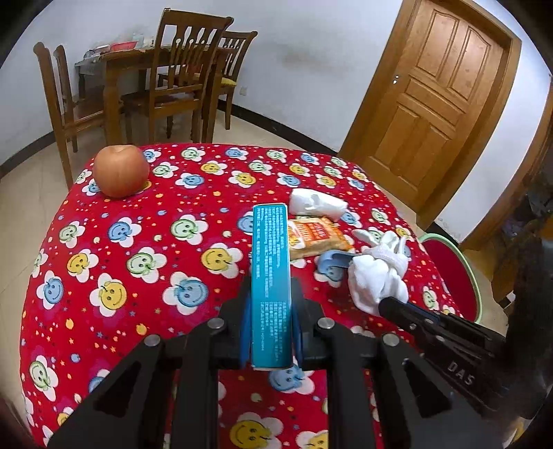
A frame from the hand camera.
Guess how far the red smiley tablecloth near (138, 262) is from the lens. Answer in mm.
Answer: Around 165 mm.
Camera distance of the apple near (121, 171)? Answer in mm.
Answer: Around 189 mm.
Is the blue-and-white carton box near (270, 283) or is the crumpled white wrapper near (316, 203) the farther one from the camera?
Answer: The crumpled white wrapper.
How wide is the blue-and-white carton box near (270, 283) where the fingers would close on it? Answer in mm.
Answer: Around 18 mm.
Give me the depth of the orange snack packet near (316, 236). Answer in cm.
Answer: Around 21.7 cm.
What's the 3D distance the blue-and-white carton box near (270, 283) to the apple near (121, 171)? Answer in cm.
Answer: Around 21.4 cm.
